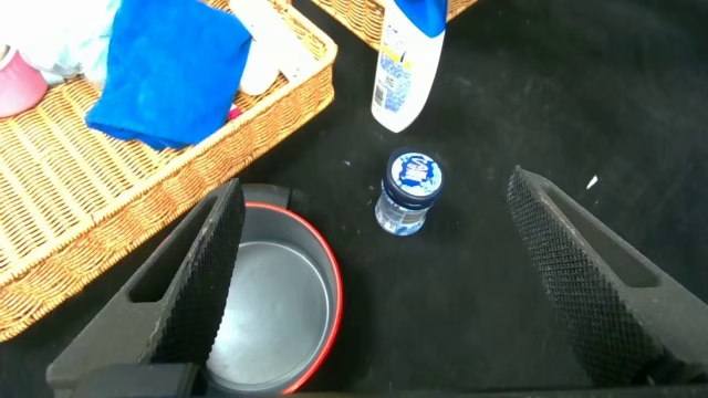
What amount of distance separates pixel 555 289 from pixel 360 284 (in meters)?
0.24

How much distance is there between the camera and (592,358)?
0.08 meters

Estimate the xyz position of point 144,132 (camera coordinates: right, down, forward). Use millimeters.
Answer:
(-194, -63, 340)

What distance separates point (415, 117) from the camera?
1.246 feet

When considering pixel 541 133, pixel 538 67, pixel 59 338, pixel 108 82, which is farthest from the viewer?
pixel 538 67

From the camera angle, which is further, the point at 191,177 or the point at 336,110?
the point at 336,110

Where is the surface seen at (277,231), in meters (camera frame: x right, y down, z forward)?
(-0.062, 0.030, 0.319)

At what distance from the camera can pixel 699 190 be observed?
0.38m

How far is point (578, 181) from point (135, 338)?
0.43m

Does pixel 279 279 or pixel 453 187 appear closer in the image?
pixel 279 279

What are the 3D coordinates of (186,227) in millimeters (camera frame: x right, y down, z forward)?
(-43, 8, 95)

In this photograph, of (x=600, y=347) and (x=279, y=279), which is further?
(x=279, y=279)

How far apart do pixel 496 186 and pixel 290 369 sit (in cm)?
26.6

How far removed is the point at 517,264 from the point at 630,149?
0.21m

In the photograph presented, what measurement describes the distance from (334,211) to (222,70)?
0.607 feet

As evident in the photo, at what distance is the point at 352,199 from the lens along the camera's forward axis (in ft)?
1.17

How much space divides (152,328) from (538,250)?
0.10 metres

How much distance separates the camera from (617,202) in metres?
0.37

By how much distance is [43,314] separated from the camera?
0.30 meters

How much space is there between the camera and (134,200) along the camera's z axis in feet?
0.95

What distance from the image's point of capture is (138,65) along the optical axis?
0.35 metres

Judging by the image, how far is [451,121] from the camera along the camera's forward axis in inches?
16.12

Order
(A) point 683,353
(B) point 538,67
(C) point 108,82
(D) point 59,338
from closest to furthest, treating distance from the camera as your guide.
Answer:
1. (A) point 683,353
2. (D) point 59,338
3. (C) point 108,82
4. (B) point 538,67
